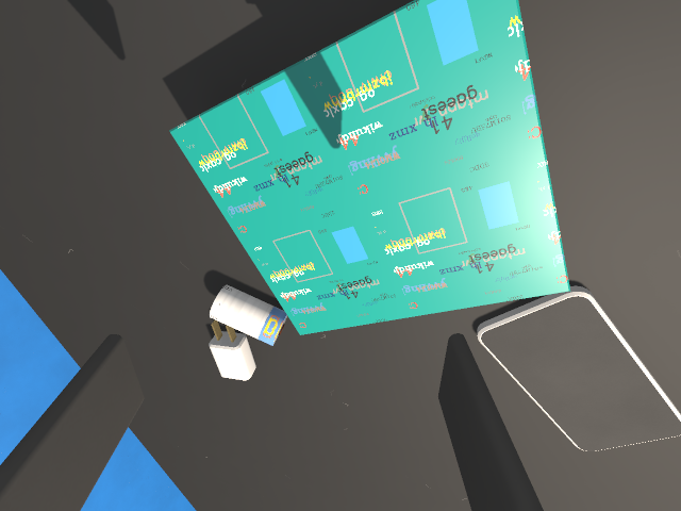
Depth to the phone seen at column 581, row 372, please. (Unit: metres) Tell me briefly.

In camera coordinates, the phone seen at column 581, row 372 has a depth of 0.231 metres.

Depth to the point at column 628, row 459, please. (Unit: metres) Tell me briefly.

In camera coordinates, the point at column 628, row 459 has a depth of 0.277 metres.

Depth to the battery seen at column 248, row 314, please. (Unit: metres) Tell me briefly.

In camera coordinates, the battery seen at column 248, row 314 has a depth of 0.256 metres.

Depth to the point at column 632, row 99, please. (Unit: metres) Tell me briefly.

In camera coordinates, the point at column 632, row 99 has a depth of 0.154 metres.

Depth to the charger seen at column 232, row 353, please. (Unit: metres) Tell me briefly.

In camera coordinates, the charger seen at column 232, row 353 has a depth of 0.291 metres.

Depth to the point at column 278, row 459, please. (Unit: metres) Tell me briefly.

In camera coordinates, the point at column 278, row 459 has a depth of 0.413 metres.

